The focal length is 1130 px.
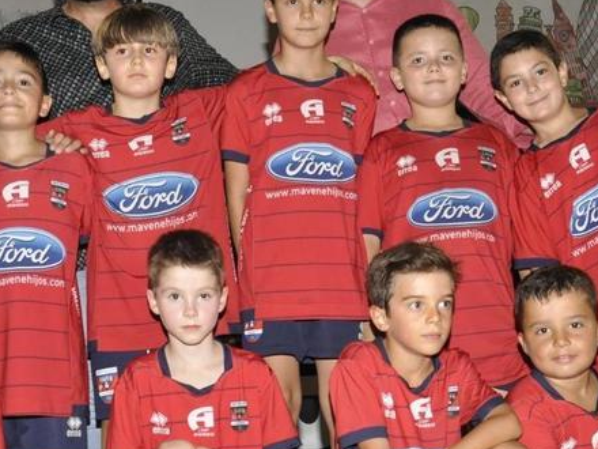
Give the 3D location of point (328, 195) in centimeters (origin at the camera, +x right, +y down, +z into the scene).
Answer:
(9, -9, 335)

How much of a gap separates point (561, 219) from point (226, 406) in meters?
1.16

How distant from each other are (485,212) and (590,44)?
13.5 ft

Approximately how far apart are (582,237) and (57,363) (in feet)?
5.17

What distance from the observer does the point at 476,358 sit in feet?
10.8

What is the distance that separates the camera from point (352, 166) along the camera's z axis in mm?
3422

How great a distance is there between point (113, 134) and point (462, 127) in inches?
42.6

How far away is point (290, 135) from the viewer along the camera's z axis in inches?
133

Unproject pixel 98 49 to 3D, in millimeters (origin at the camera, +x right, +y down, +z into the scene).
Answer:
(-628, -548, 3553)

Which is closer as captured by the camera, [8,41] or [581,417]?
[581,417]

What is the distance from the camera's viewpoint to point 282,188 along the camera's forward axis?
3340 mm

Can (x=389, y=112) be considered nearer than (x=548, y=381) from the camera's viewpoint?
No

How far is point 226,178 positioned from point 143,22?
1.81 ft

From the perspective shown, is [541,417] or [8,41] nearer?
[541,417]

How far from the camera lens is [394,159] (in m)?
3.42

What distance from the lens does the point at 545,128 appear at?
348 centimetres

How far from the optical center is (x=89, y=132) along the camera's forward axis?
344 cm

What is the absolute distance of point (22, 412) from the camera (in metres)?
3.19

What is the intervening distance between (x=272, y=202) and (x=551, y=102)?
92 centimetres

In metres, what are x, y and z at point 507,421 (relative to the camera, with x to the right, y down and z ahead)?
(0.55, 0.51, 2.94)

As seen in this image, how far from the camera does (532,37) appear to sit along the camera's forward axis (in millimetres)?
3551
